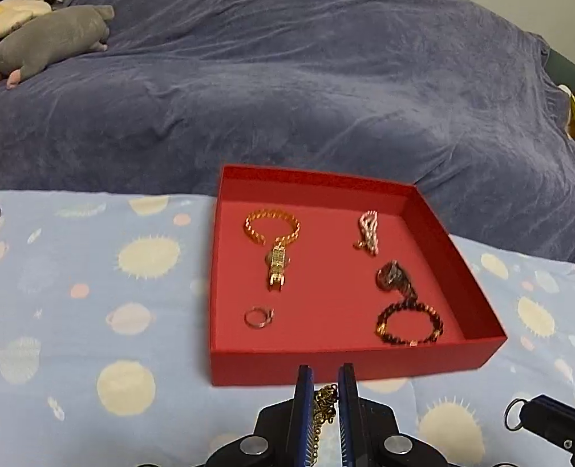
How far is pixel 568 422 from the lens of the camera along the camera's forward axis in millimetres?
119

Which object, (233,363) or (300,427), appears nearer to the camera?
(300,427)

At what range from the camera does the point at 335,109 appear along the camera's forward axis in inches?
31.45

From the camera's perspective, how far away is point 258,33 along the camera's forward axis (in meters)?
1.003

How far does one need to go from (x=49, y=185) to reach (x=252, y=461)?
38.00 inches

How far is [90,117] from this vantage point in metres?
0.727

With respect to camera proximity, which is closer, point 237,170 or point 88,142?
point 237,170

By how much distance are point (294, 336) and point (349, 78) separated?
917mm

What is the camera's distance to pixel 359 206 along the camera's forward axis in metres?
0.438

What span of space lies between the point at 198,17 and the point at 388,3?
2.134ft

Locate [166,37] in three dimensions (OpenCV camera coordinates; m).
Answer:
(-0.414, -0.665, 1.009)

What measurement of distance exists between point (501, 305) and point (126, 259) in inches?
16.16

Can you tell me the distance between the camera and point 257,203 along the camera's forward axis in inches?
16.48

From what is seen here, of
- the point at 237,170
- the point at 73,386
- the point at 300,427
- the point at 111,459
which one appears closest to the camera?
the point at 300,427

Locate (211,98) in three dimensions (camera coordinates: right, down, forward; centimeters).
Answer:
(-17.8, -31.3, 76.0)

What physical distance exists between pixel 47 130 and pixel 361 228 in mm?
811

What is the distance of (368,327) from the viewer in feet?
0.988

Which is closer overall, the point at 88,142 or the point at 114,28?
the point at 88,142

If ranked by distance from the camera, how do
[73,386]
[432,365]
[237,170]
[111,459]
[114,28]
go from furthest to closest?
1. [114,28]
2. [237,170]
3. [432,365]
4. [73,386]
5. [111,459]

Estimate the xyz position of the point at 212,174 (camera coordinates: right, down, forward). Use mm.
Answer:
(-175, -141, 808)

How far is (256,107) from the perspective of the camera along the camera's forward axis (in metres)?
0.768

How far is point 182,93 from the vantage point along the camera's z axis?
760 millimetres
